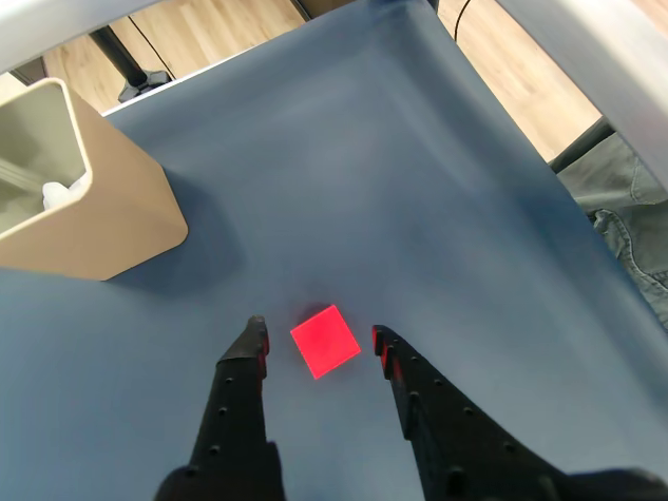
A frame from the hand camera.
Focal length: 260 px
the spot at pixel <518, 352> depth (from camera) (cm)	17.8
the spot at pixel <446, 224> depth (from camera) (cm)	19.5
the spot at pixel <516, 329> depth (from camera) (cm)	18.1
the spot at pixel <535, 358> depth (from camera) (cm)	17.7
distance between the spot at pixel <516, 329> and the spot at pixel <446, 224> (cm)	8.5
